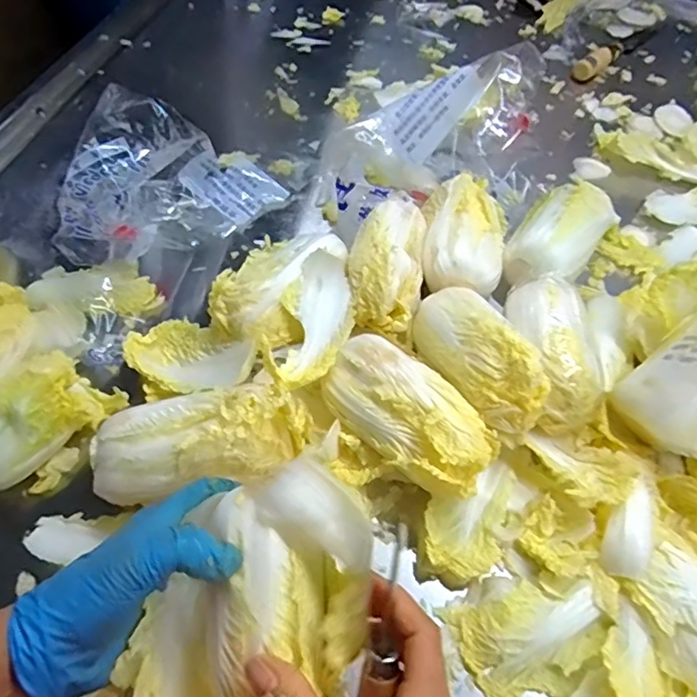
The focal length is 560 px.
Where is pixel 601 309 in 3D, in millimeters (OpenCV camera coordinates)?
(229, -35, 506)

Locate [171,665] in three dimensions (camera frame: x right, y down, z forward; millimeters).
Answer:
(-91, 164, 289)

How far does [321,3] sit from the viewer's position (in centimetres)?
79.3

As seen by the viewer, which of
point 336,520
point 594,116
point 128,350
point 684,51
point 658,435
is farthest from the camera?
point 684,51

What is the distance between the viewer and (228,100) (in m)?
0.703

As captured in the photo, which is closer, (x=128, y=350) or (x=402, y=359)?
(x=402, y=359)

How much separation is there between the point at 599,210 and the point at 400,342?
0.232 metres

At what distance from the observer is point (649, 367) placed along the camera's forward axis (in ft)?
1.428

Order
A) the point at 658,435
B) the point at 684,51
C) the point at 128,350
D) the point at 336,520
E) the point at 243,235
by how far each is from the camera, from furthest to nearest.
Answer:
the point at 684,51, the point at 243,235, the point at 128,350, the point at 658,435, the point at 336,520

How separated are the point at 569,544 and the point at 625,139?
0.480 m

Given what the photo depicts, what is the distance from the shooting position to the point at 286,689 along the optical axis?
0.793 feet

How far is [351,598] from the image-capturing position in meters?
0.267

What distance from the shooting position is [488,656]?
38.6 centimetres

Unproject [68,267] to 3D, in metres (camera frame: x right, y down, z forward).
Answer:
(-0.282, -0.081, 0.563)

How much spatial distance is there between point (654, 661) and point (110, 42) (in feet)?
2.938

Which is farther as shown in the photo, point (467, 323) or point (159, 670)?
point (467, 323)

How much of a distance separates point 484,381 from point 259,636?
0.764 feet

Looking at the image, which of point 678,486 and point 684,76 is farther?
point 684,76

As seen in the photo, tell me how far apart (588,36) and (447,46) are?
0.198m

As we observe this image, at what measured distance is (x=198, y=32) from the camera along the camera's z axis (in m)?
0.784

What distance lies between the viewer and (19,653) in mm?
244

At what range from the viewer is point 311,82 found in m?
0.709

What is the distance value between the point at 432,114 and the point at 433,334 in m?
0.224
